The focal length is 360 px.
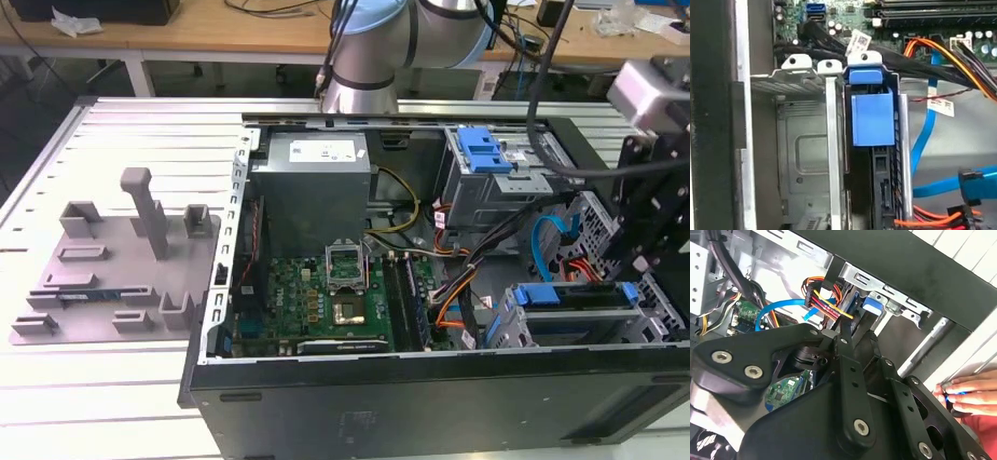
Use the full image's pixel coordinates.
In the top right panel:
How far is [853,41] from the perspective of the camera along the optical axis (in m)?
0.254

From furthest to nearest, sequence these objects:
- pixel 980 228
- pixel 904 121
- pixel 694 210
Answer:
pixel 980 228 > pixel 904 121 > pixel 694 210

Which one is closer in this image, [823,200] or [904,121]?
[904,121]

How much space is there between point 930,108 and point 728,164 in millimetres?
159

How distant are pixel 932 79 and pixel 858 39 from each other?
0.070m

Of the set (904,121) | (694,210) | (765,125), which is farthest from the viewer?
(765,125)

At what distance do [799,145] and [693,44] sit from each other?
183mm

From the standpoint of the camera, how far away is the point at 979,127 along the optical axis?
33.8 cm

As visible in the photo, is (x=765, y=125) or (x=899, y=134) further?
(x=765, y=125)

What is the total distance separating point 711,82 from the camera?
6.73 inches

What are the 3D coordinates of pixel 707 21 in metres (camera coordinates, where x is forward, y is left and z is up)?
(0.171, 0.063, 0.043)

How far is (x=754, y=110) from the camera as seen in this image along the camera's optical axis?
0.844 feet

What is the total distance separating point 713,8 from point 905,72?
0.468 ft

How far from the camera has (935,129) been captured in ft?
1.116

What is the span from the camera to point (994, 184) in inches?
7.88

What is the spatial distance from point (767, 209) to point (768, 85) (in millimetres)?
104

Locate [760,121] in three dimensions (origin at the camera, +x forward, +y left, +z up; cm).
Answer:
(27.5, 6.1, -0.5)

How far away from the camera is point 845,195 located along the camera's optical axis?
0.624ft

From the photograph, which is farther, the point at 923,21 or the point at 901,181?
the point at 923,21

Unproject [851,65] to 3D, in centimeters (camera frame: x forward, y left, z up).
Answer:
(18.4, -0.4, 2.5)

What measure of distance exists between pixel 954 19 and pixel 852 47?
0.101 m

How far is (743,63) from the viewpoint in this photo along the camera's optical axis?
17.7 centimetres

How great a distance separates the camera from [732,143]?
0.174 metres
